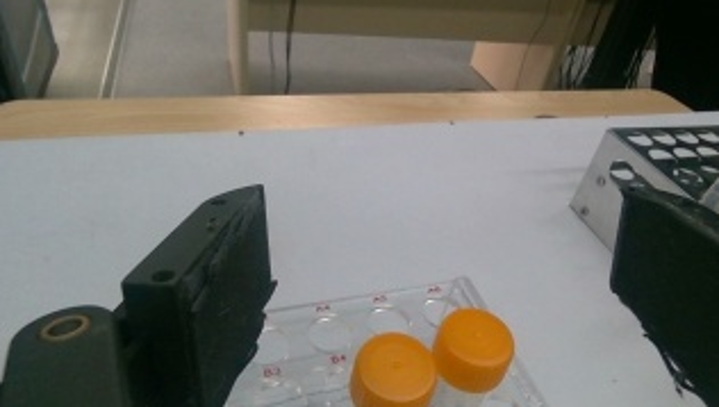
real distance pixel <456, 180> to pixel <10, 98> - 1.32 m
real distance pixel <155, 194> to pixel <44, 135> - 0.15 m
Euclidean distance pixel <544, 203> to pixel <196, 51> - 2.04 m
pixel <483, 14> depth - 1.61 m
